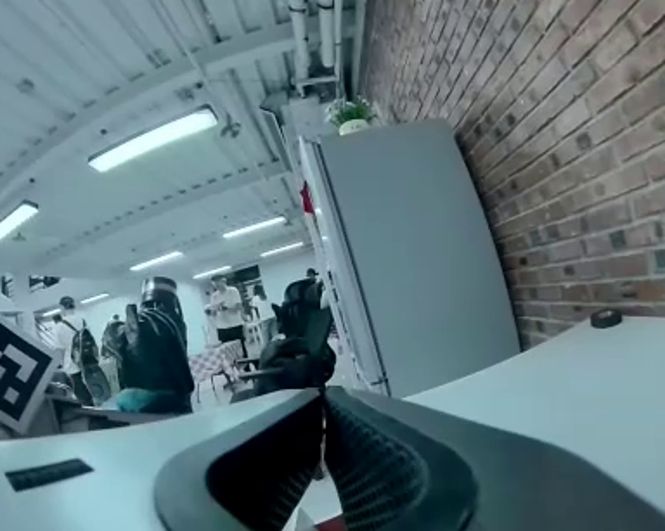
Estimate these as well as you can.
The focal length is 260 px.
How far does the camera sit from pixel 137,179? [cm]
256 cm.
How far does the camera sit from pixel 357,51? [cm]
155 cm.
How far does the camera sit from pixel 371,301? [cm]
76 cm.
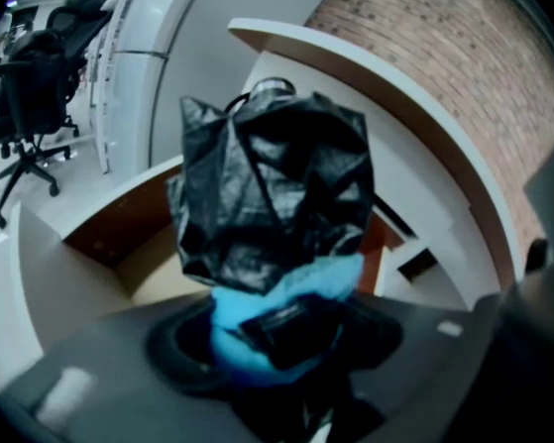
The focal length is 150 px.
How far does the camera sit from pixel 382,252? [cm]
18 cm.
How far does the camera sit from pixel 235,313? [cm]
8 cm.
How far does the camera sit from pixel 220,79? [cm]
35 cm.
